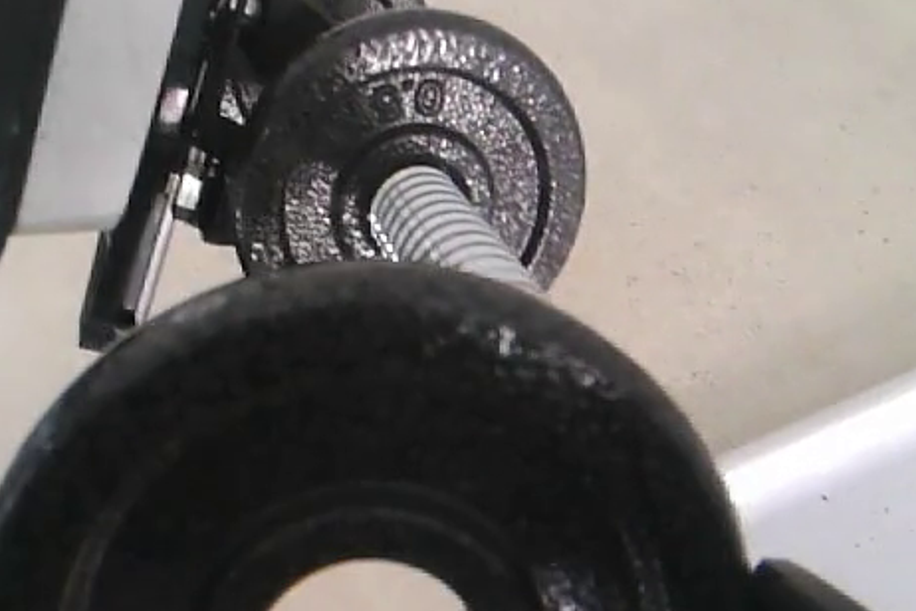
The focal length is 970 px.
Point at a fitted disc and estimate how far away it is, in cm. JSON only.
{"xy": [415, 120], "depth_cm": 22.4}
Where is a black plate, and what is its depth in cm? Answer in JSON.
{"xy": [536, 504], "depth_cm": 9.7}
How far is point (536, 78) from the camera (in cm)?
22.7
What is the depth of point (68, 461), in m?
0.09
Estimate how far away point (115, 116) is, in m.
0.16
